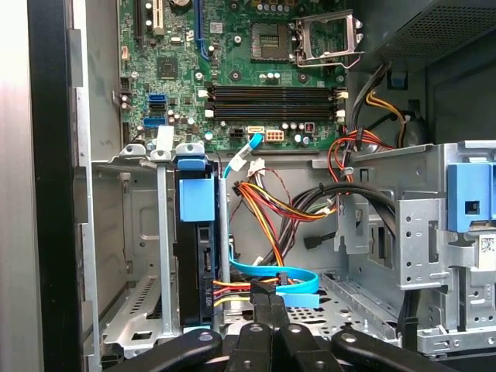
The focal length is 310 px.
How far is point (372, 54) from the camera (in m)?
0.311
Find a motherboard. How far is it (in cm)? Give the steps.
Pixel: (209, 69)
Edge pixels: (121, 75), (345, 75)
Size in the image = 345 - 121 = 224 px
True size: about 24.2 cm
Distance from the camera = focal length * true size / size in the image = 310 * 24.2 / 224 = 33.5 cm
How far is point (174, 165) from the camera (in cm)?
19.6
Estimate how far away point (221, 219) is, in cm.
20.0
